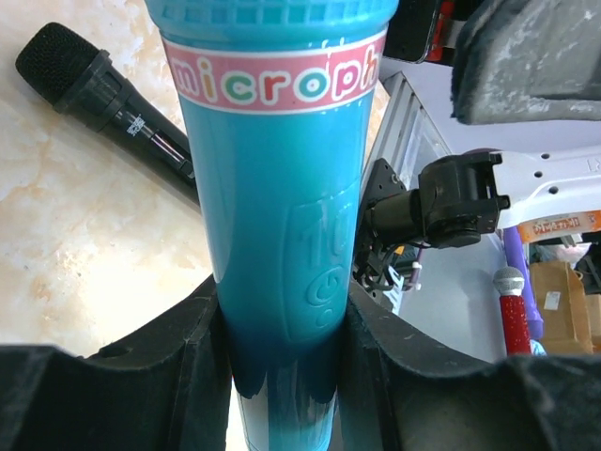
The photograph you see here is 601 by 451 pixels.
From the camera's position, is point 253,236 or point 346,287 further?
point 346,287

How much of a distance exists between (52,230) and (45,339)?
0.214 feet

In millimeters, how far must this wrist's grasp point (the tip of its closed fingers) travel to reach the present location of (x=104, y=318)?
165

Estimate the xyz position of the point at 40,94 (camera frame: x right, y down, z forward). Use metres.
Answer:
(-0.160, -0.081, 0.240)

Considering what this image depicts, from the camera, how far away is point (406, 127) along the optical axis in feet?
2.154

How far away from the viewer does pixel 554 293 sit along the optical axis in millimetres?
2625

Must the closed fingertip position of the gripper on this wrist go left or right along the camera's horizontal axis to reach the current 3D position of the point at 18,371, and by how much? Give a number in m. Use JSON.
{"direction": "left", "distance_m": 0.016}

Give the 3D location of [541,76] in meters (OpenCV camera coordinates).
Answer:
(0.038, -0.024, 0.065)

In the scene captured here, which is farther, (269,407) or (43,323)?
(43,323)

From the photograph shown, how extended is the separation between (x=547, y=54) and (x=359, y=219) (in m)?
0.427

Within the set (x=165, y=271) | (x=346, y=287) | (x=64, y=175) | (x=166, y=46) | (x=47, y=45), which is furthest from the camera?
(x=165, y=271)

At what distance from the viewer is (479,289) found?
72.4 cm

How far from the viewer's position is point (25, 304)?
0.737 feet

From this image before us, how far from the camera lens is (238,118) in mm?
62

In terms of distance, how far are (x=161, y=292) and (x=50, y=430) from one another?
0.268 meters

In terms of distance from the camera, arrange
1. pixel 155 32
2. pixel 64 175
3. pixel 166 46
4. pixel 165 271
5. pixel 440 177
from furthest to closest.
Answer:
pixel 440 177
pixel 155 32
pixel 165 271
pixel 64 175
pixel 166 46

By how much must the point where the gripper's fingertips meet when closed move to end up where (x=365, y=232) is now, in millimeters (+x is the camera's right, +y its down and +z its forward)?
(83, -11, 332)

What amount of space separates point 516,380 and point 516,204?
39.8 centimetres

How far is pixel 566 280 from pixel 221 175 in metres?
3.092

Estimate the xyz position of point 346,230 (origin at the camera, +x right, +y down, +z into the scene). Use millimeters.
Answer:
(9, 1, 83)

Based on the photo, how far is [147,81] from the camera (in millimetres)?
319

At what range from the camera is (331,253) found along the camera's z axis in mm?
83

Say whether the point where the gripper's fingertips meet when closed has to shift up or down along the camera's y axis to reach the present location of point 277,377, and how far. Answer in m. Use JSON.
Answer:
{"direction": "down", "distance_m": 0.019}

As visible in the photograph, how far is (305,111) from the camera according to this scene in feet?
0.203

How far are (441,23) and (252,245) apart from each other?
0.116 metres

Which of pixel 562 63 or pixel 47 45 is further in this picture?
pixel 47 45

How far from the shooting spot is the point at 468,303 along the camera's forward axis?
0.677 metres
